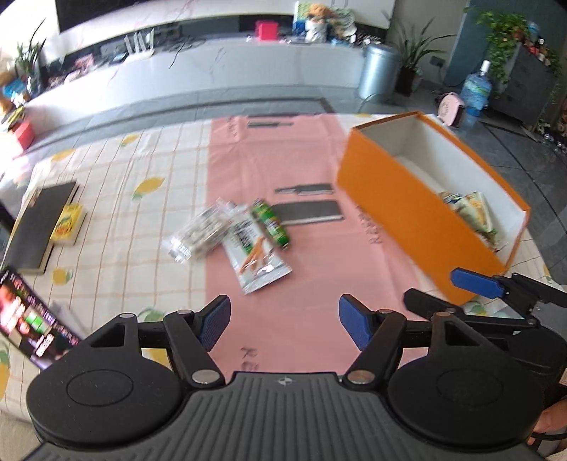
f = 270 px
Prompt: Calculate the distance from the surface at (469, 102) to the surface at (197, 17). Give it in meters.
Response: 2.297m

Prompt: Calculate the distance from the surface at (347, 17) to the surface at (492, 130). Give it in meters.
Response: 1.583m

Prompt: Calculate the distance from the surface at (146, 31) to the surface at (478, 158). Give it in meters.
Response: 1.890m

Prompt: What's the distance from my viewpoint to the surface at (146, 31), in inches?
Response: 45.6in

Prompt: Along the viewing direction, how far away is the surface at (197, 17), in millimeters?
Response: 1205mm

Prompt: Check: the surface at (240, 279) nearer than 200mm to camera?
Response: no

